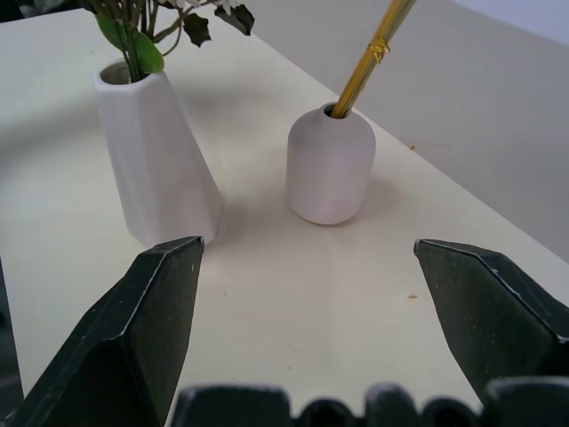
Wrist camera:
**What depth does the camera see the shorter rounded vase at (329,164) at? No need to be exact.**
Depth: 27 cm.

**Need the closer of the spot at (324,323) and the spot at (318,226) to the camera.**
That's the spot at (324,323).

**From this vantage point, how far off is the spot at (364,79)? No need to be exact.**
Somewhere near 25 cm.

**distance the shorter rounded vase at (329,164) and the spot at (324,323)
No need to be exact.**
Around 12 cm.

